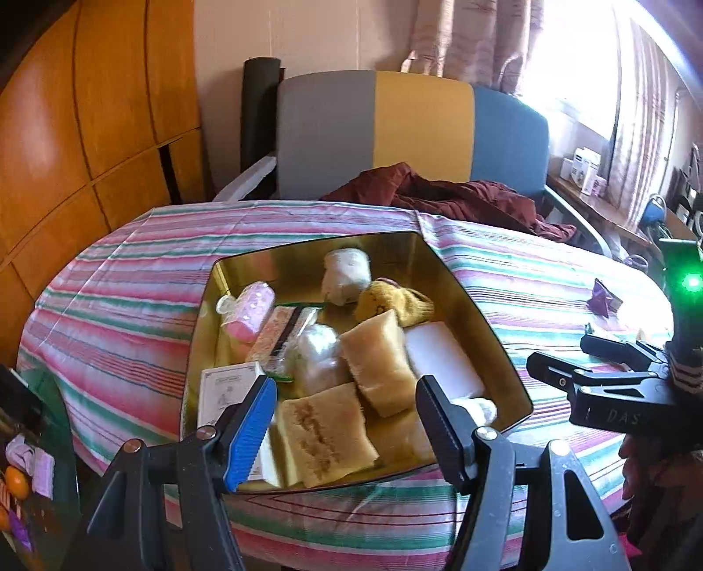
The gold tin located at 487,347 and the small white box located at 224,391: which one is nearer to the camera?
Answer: the small white box
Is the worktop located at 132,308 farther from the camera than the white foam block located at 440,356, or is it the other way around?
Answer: I think the worktop.
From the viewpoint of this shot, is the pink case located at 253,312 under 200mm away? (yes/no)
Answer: No.
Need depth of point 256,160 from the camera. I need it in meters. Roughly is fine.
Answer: Depth: 1.00m.
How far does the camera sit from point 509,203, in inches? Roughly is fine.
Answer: That's 22in.
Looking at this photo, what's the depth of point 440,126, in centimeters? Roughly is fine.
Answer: Its depth is about 79cm.
